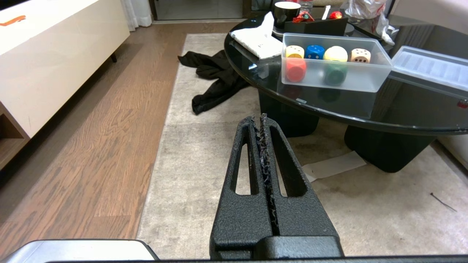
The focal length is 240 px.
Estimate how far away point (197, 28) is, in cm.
213.9
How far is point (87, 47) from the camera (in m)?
1.250
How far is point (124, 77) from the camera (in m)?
1.475
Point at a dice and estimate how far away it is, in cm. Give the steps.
Pixel: (359, 54)
Opposite edges: (351, 54), (370, 56)
Size in pixels = √((370 - 351)² + (56 - 54)²) = 19 px
Physical size ≈ 4.9 cm
Distance = focal length × physical size / size in pixels = 240 × 4.9 / 19 = 61.9 cm
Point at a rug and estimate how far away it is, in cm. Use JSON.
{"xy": [392, 221], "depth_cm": 77.3}
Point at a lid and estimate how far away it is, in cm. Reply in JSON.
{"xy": [433, 70], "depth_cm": 68.0}
